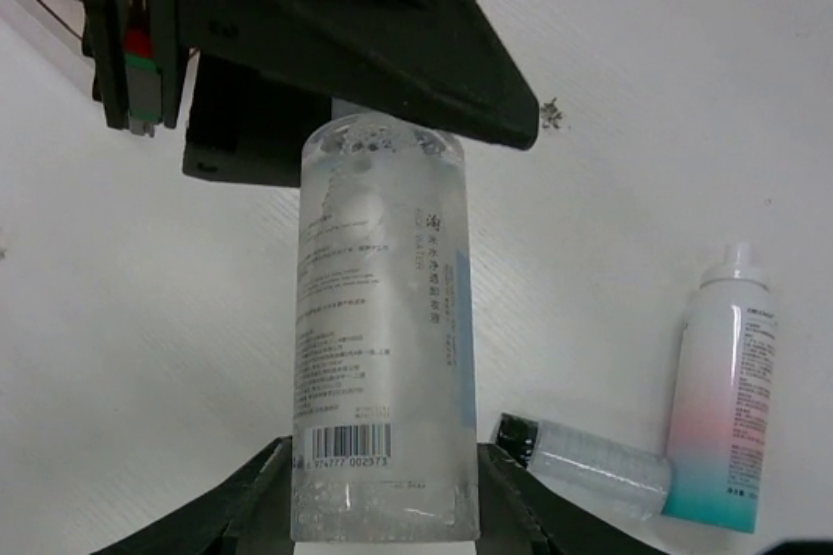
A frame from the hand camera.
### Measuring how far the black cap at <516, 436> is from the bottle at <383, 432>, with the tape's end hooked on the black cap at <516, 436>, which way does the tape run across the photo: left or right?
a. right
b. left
b

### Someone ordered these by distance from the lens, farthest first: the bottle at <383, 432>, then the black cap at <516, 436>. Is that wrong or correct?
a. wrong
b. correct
a

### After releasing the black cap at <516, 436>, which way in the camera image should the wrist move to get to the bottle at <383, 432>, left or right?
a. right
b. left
b

